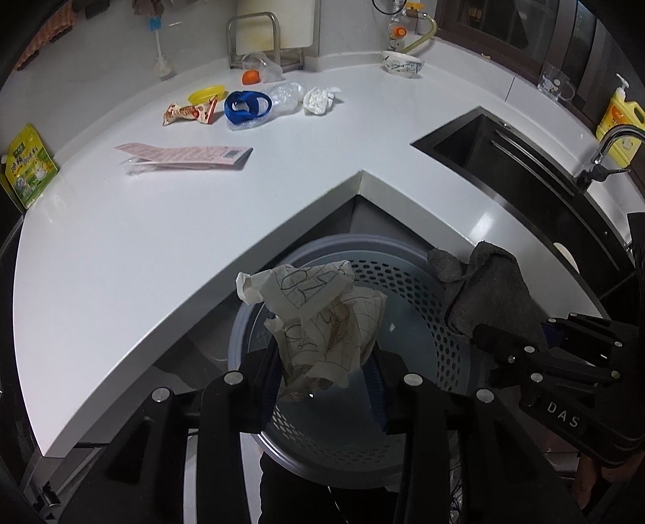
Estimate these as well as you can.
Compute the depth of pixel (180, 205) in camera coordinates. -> 8 in
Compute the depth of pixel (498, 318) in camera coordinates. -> 6 in
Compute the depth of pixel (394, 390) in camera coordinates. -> 3 in
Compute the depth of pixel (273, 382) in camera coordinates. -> 3 in
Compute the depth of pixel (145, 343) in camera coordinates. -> 6 in
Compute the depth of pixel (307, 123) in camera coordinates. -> 11 in
